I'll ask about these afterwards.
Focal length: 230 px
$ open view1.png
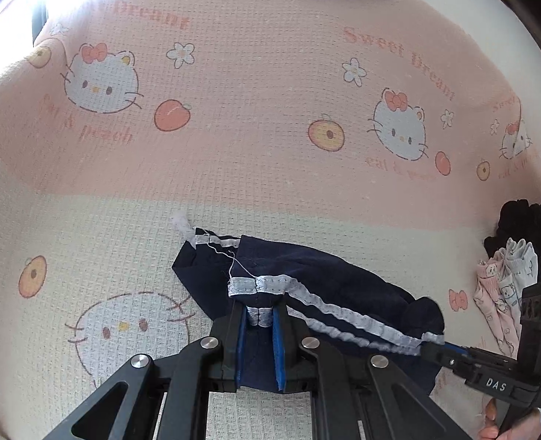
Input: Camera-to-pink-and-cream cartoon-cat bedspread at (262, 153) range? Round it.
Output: That's 33 centimeters.
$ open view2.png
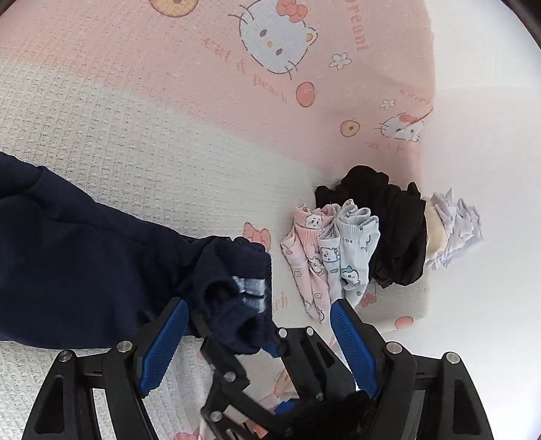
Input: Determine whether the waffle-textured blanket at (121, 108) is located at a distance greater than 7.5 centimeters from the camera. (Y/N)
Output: Y.
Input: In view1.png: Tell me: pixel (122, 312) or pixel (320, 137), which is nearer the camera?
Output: Should be pixel (122, 312).
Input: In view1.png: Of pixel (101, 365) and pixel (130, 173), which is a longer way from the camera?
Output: Pixel (130, 173) is further.
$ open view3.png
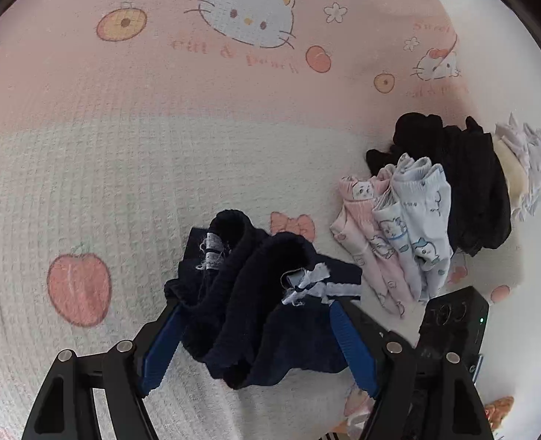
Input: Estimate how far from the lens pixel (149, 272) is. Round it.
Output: 15 centimeters from the camera.
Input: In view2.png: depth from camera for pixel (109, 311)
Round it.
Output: I'd estimate 11 centimeters.
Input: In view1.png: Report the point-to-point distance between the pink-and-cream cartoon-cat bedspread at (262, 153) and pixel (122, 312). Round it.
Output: Estimated: 27 centimeters.
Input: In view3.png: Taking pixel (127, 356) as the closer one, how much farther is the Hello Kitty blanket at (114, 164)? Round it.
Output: Estimated 10 centimeters.
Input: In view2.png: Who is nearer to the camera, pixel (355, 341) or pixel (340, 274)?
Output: Pixel (355, 341) is the nearer one.
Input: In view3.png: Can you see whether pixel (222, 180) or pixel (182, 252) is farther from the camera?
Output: Pixel (222, 180) lies farther out.
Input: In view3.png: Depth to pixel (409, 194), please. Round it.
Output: Looks like 19 centimeters.
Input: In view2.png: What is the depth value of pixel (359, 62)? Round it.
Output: Around 33 centimeters.
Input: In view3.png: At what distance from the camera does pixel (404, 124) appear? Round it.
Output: Approximately 32 centimeters.
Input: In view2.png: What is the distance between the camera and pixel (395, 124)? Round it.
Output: It's roughly 49 centimeters from the lens.
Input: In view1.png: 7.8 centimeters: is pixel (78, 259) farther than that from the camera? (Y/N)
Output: Y.
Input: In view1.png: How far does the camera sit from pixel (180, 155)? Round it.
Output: Roughly 30 centimeters from the viewpoint.
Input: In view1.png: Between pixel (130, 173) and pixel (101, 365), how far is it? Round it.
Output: Looks like 24 centimeters.
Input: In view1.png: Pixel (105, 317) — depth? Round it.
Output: Looks like 15 centimeters.
